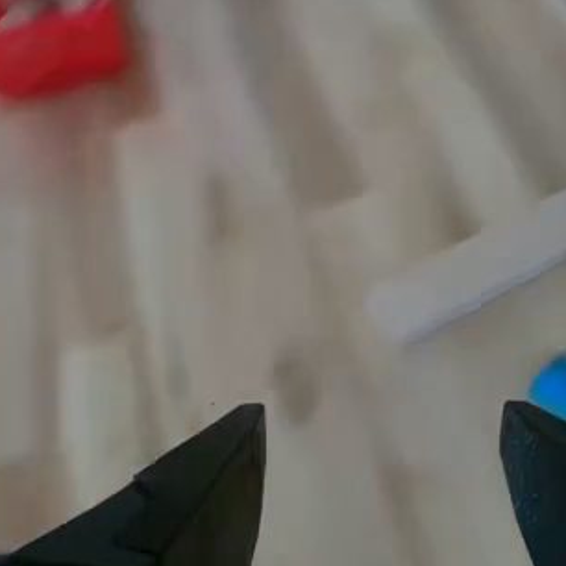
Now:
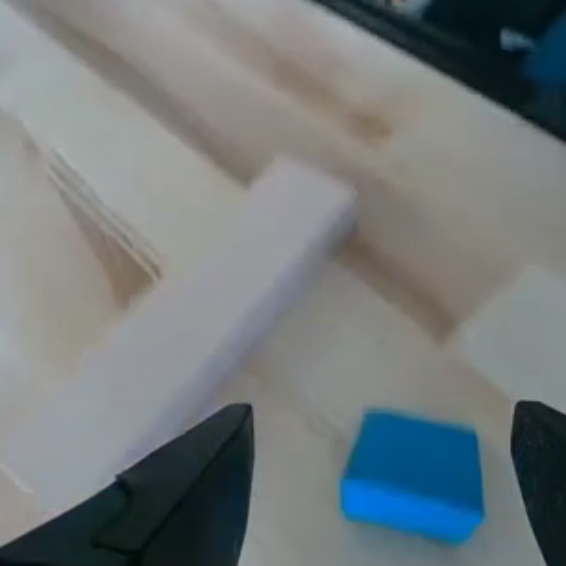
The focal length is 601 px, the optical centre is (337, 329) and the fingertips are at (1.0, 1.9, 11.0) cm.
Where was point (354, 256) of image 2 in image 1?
out of view
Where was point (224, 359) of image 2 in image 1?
[481, 299]
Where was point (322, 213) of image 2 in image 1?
out of view
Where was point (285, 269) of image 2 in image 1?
[540, 261]
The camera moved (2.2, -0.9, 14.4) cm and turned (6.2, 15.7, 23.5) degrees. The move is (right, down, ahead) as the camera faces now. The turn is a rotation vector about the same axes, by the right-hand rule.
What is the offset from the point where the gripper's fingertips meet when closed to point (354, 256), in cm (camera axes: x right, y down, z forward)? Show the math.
In image 1: out of view, so can't triangulate
Depth ≈ 19.3 cm
Right of the camera = (x - centre x) × depth / focal length = (354 - 337) × 19.3 / 601 = 0.5 cm
Down from the camera = (y - centre y) × depth / focal length = (256 - 329) × 19.3 / 601 = -2.3 cm
Offset = (right, down, depth) - fingertips = (0.5, -2.3, 19.3) - (1.0, 1.9, 11.0) = (-0.5, -4.2, 8.3) cm
Between the fingers? no
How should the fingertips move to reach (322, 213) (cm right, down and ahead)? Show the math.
In image 1: out of view, so can't triangulate
Depth ≈ 18.7 cm
Right of the camera = (x - centre x) × depth / focal length = (322 - 337) × 18.7 / 601 = -0.5 cm
Down from the camera = (y - centre y) × depth / focal length = (213 - 329) × 18.7 / 601 = -3.6 cm
Offset = (right, down, depth) - fingertips = (-0.5, -3.6, 18.7) - (1.0, 1.9, 11.0) = (-1.5, -5.5, 7.7) cm
Between the fingers? no
